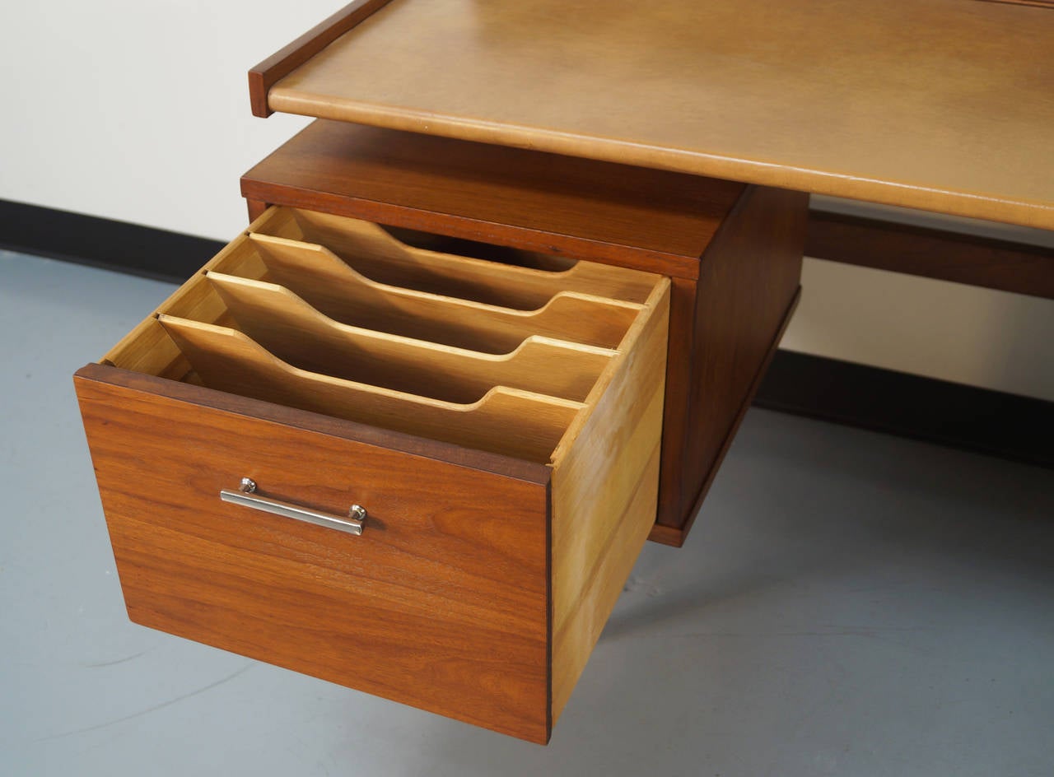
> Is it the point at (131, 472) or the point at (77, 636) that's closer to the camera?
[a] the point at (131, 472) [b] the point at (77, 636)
a
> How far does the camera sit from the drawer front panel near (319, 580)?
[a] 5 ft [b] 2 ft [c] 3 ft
a
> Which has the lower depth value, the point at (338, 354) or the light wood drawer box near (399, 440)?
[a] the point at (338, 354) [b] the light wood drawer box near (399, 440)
b
